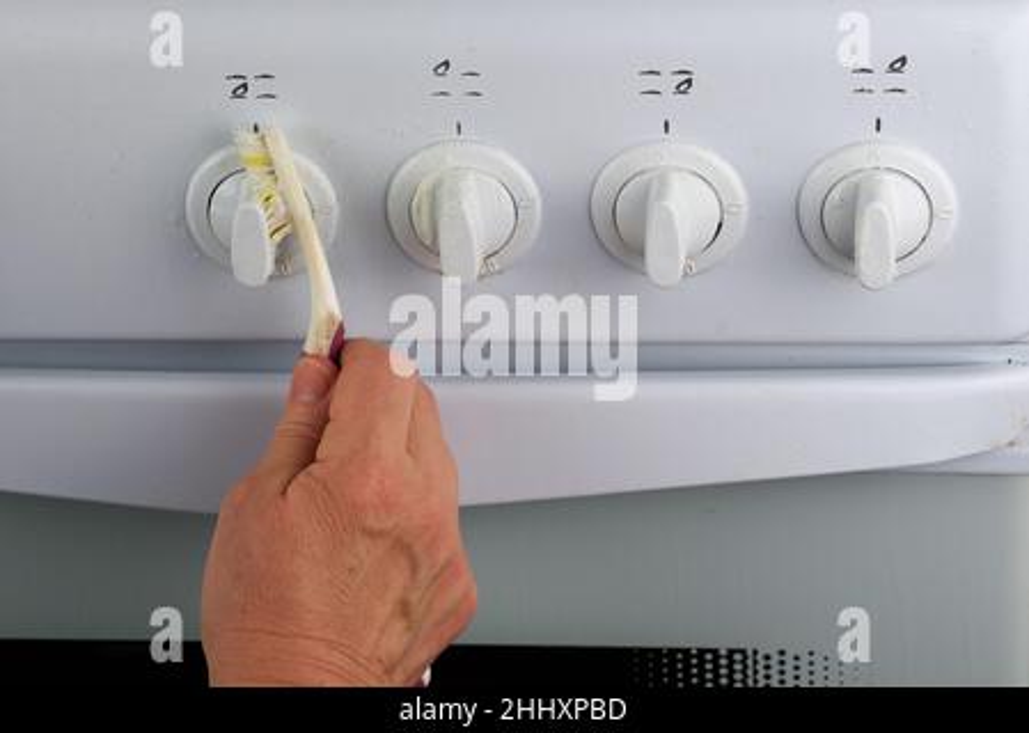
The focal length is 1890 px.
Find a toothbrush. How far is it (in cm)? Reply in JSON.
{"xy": [296, 223], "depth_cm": 59.7}
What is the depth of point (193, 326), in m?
0.626
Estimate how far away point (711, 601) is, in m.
0.667
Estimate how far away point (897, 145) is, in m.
0.599
